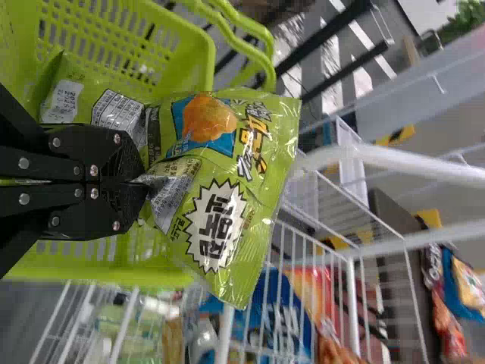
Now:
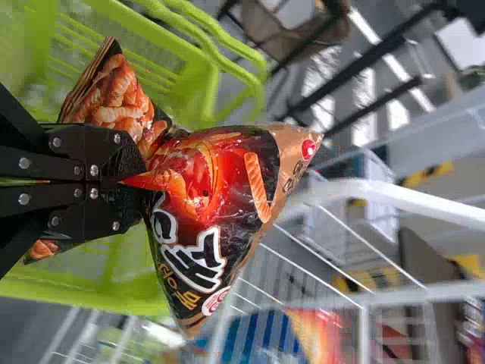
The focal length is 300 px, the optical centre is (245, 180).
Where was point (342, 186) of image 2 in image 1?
[337, 150]
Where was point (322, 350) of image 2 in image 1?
[318, 301]
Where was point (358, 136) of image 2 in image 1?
[327, 105]
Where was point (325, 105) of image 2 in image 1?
[294, 74]
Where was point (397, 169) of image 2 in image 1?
[366, 135]
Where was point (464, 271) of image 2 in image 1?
[427, 223]
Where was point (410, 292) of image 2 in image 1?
[389, 243]
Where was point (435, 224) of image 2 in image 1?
[401, 184]
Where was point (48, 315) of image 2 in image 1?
[37, 301]
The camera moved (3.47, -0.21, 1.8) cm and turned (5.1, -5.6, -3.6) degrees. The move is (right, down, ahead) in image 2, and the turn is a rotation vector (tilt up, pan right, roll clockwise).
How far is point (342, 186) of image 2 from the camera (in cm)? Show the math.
In image 1: (337, 150)
Lens distortion: small
Corrected for the turn = (337, 150) rotated by (-5.1, 5.6, 3.6) degrees = (371, 183)
Disparity in x = 371 - 342 = 29 px
Pixels from centre = 371 - 245 = 126 px
Depth = (focal length * move right - pixels from centre * move ahead) / disparity = (300 * 3.47 - 126 * 1.8) / 29 = (1041 - 226.8) / 29 = 814.2 / 29 = 28.1 cm
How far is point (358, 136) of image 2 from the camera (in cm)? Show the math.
In image 1: (327, 105)
Lens distortion: small
Corrected for the turn = (327, 105) rotated by (-5.1, 5.6, 3.6) degrees = (362, 137)
Disparity in x = 362 - 358 = 4 px, too small to triangulate
Estimated depth ~ 291.3 cm
